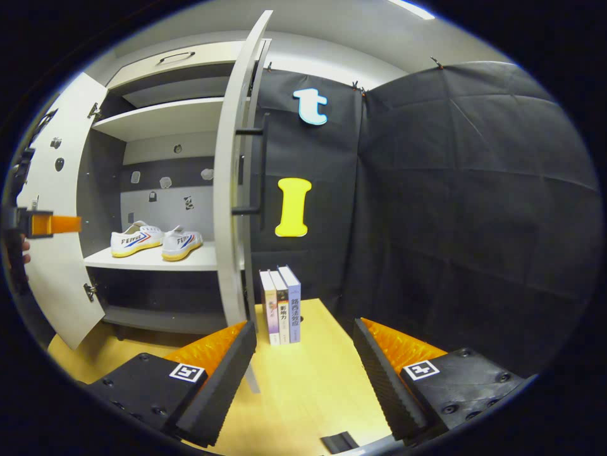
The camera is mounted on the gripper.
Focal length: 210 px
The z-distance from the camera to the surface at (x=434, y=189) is 62 cm.
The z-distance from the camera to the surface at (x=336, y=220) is 103 cm.
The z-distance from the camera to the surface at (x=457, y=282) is 52 cm.
